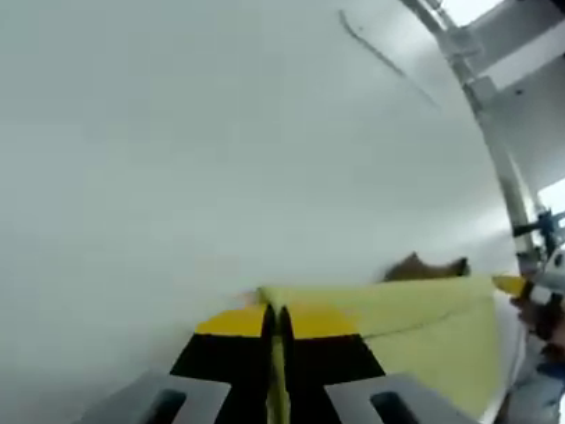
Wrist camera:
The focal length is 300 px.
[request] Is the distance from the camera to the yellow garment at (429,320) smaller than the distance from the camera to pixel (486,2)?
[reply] yes
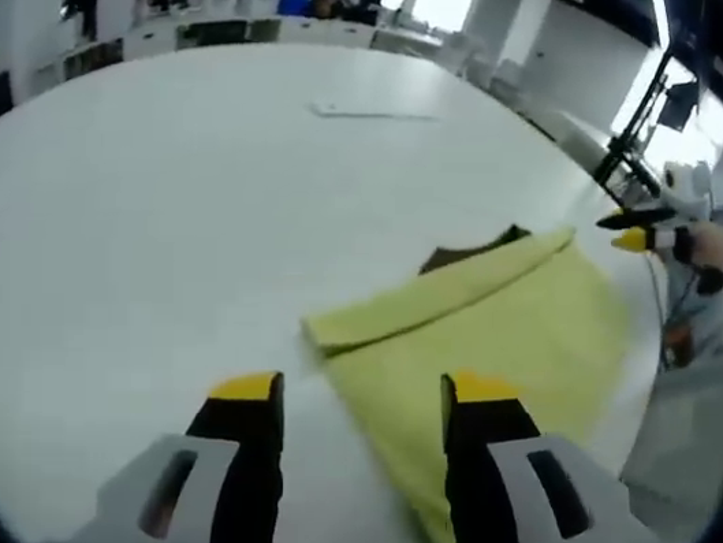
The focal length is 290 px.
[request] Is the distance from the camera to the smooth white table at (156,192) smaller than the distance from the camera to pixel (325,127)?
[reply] yes
